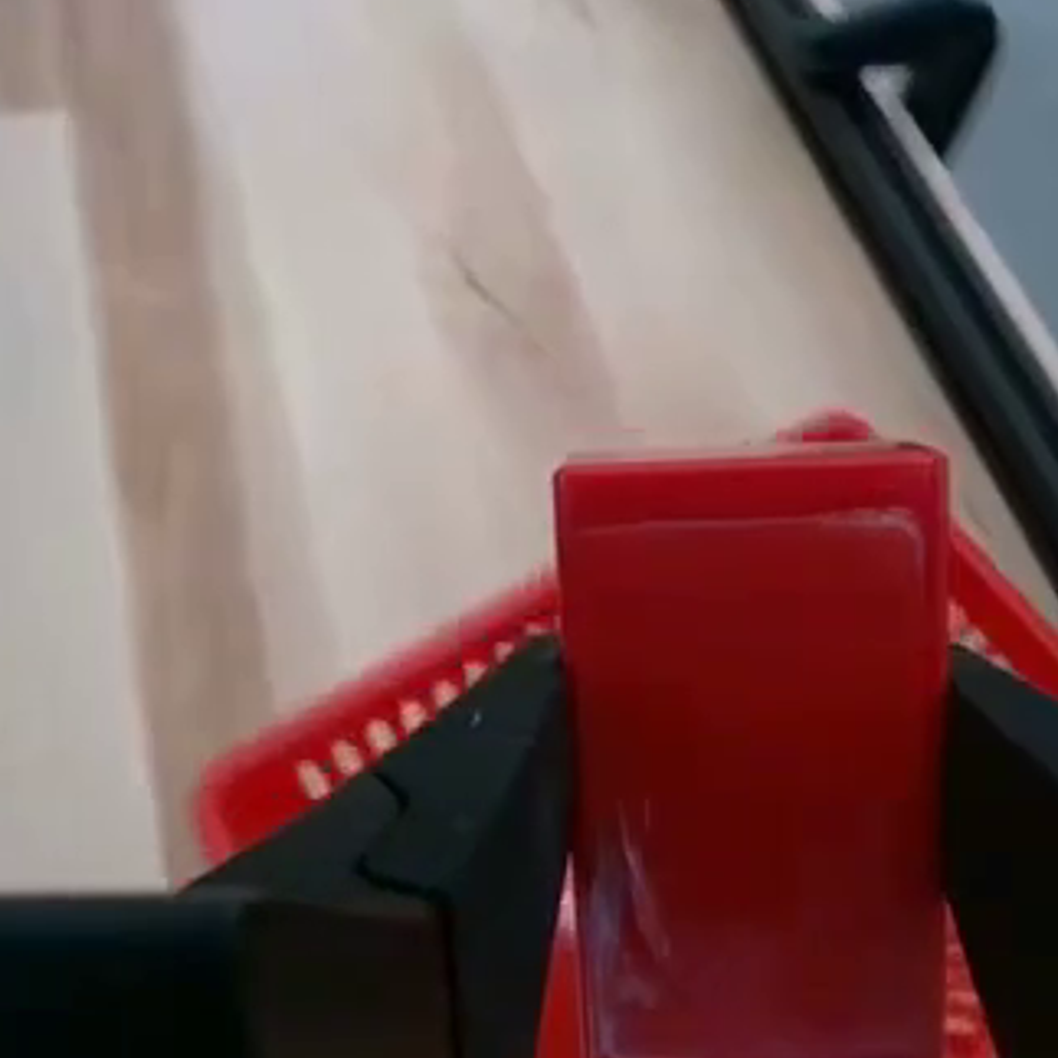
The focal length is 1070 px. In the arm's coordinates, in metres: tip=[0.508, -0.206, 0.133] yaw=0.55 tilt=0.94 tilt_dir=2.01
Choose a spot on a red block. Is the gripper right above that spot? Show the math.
Red block: pixel (751, 732)
Spot straight below the gripper: (748, 681)
Error right in the image ≈ -0.004 m
Error up in the image ≈ -0.010 m
Image right, in the arm's axes = (cos(yaw), sin(yaw)) = (cos(0.55), sin(0.55)) = (0.853, 0.523)
Image up, in the arm's axes = (-sin(yaw), cos(yaw)) = (-0.523, 0.853)
Move = error right × image right + error up × image up = -0.004 × (0.853, 0.523) + (-0.010) × (-0.523, 0.853) = (0.002, -0.011) m
Target = tip + move = (0.508, -0.206) + (0.002, -0.011) = (0.510, -0.217) m
Distance to move = √(0.002² + (-0.011)²) = 0.011 m
Lined up (within 0.02 m)? 0.011 < 0.02, so yes
